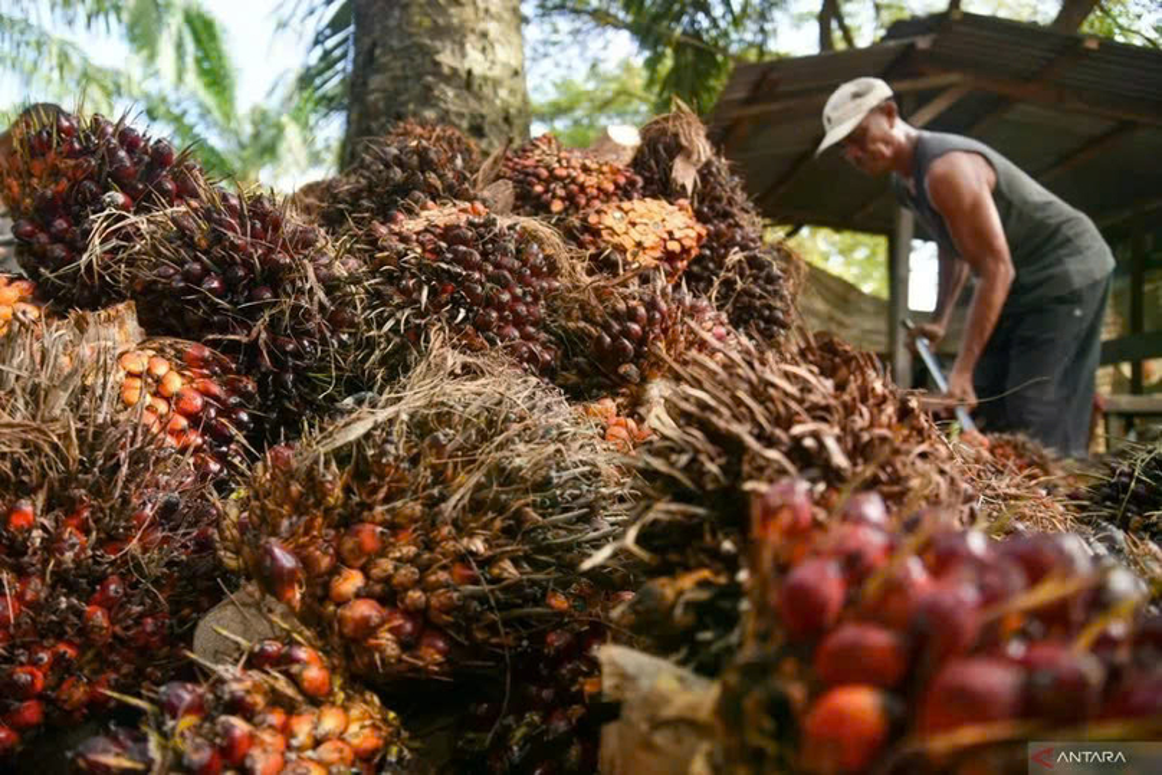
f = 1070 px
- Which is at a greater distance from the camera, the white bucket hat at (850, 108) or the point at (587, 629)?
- the white bucket hat at (850, 108)
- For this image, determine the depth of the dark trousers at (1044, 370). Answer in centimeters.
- approx. 302.0 centimeters
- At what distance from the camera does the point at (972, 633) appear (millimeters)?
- approx. 1022 millimeters
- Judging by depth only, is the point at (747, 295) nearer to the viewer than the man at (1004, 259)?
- yes
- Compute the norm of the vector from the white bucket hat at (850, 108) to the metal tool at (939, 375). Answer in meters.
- approx. 0.789 meters
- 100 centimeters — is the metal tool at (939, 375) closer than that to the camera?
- no
